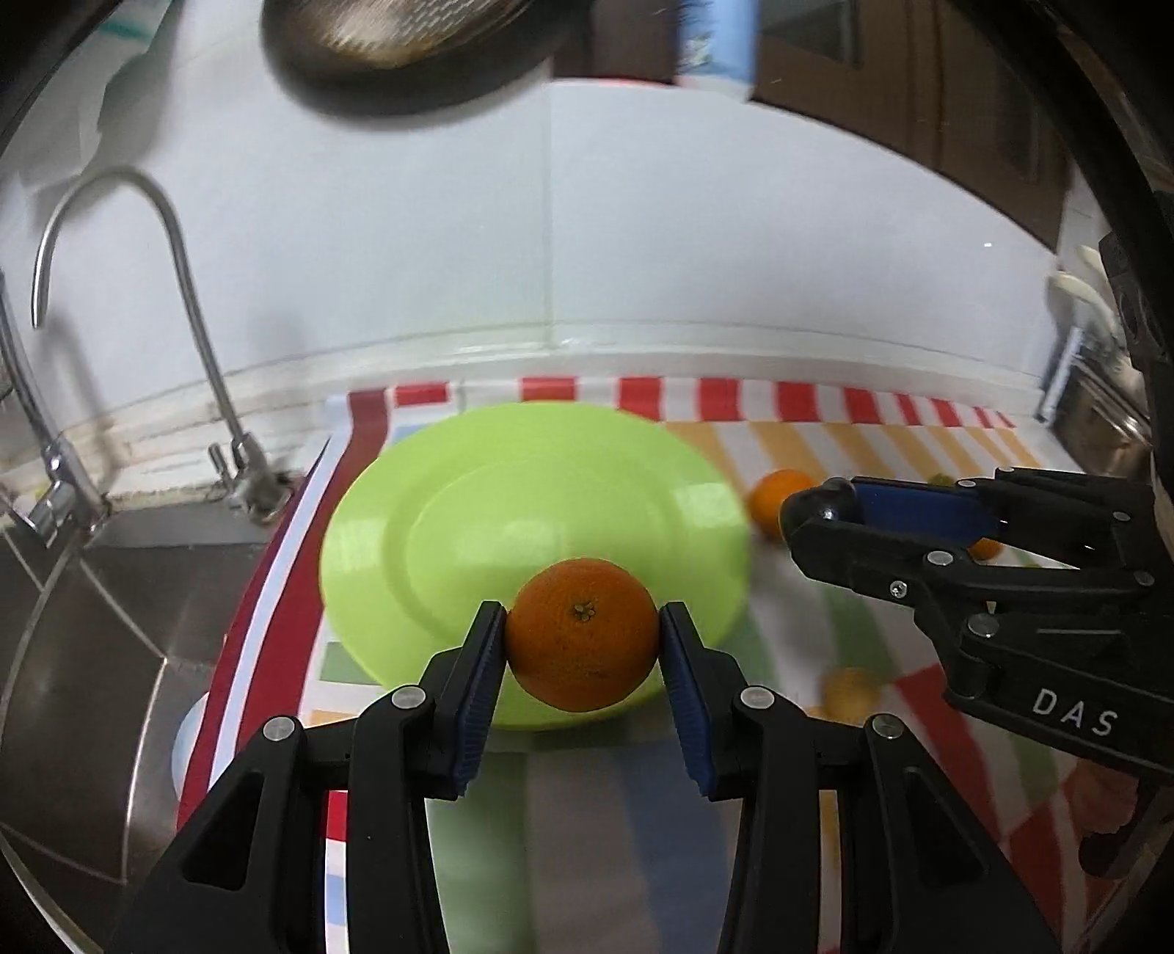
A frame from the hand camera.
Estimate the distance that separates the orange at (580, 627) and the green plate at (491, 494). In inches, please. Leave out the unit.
6.5
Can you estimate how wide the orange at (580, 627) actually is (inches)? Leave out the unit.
1.5
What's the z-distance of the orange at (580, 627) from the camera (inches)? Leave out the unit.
3.9
